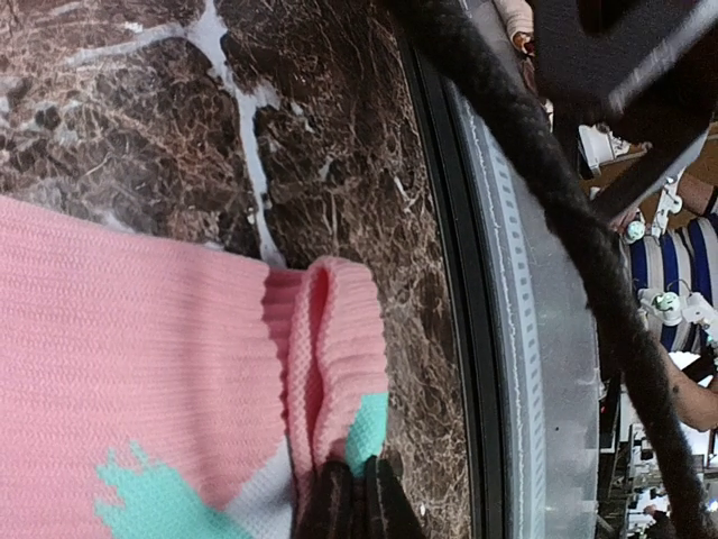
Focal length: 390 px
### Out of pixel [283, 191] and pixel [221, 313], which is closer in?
pixel [221, 313]

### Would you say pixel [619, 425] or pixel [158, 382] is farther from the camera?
pixel [619, 425]

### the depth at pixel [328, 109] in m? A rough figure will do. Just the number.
0.13

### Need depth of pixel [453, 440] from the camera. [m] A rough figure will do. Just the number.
0.16

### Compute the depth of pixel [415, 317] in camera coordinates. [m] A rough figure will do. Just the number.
0.15

